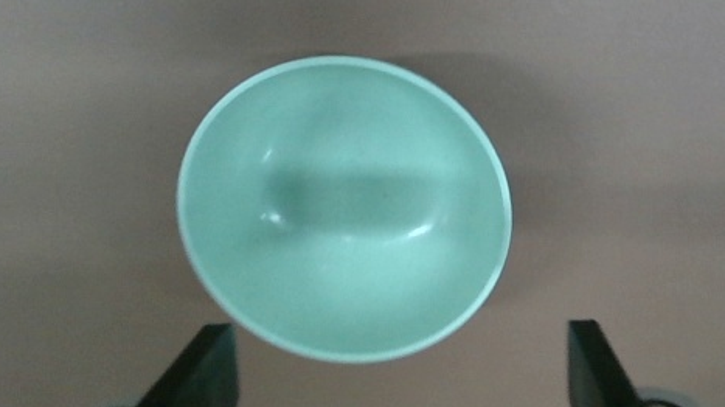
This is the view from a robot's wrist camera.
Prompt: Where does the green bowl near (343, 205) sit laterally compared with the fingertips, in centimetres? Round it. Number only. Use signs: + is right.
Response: -4

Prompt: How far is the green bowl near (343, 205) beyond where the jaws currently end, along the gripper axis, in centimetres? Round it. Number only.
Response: 13

